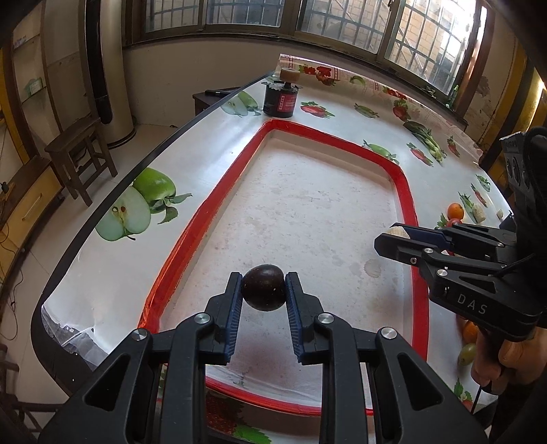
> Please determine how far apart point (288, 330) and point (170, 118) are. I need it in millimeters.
1986
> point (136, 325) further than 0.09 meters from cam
Yes.
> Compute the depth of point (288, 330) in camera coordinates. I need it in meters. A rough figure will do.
0.14
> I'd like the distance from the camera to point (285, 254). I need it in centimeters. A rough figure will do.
18
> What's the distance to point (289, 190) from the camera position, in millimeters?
227
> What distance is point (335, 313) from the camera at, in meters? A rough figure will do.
0.15
